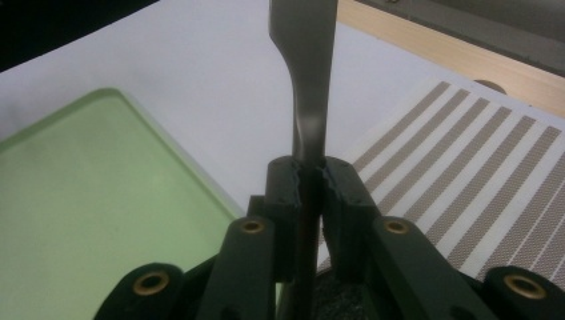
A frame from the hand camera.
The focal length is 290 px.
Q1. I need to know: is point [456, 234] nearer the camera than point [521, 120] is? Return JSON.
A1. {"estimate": true}

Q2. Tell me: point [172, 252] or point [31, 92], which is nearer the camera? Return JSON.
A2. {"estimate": "point [172, 252]"}

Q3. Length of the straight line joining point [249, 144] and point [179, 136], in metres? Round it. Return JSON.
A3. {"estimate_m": 0.09}

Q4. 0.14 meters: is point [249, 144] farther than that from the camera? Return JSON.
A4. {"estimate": true}

